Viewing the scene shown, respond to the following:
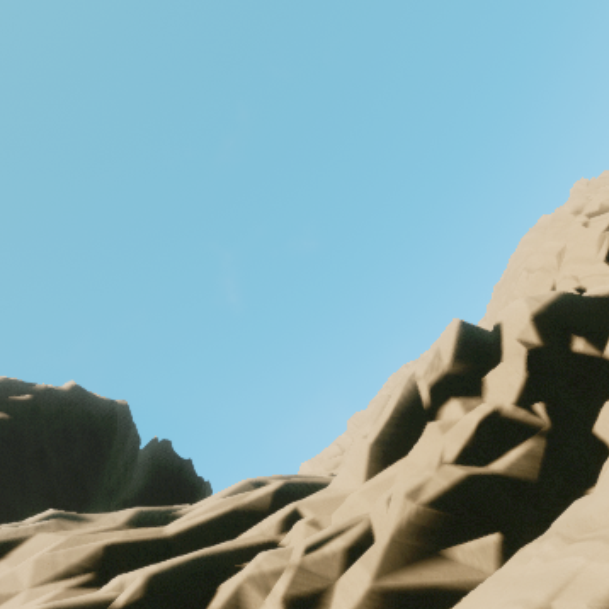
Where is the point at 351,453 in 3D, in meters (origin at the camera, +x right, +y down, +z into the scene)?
(1.23, 3.58, 13.38)

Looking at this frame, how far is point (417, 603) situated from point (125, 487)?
4977 cm

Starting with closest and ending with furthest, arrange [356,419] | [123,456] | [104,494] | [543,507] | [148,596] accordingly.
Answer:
[543,507] → [148,596] → [356,419] → [104,494] → [123,456]

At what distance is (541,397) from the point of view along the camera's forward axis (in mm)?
11559

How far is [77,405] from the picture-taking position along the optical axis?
4763 cm

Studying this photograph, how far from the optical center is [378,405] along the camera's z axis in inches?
540

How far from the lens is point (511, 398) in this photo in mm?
11590

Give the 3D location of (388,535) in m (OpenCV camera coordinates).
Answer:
(1.55, 4.04, 9.73)

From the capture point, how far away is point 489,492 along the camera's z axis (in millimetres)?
10013

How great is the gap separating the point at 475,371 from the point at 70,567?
385 inches

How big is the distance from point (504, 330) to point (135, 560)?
388 inches

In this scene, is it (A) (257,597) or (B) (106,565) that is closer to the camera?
(A) (257,597)

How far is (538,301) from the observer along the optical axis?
40.8 ft

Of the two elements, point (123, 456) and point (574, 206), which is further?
point (123, 456)

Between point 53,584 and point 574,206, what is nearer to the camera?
point 53,584

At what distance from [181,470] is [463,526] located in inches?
1889

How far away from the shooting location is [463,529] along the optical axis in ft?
31.1

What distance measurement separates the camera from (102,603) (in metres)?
11.0

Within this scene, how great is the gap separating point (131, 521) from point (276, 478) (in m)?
3.74

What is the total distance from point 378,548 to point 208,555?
3.77 m

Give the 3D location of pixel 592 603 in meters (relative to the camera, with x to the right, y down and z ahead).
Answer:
(2.93, 3.00, 5.35)

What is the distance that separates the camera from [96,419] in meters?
48.0

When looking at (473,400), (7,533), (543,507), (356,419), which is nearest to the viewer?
(543,507)
